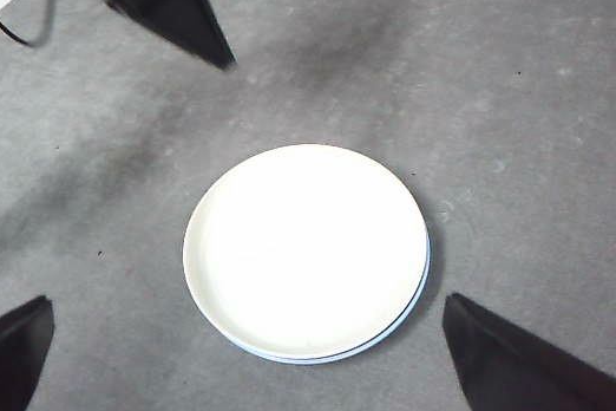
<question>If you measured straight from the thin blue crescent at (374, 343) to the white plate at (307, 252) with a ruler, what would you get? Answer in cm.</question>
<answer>10.5cm.</answer>
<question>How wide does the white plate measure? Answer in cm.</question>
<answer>20.1cm.</answer>
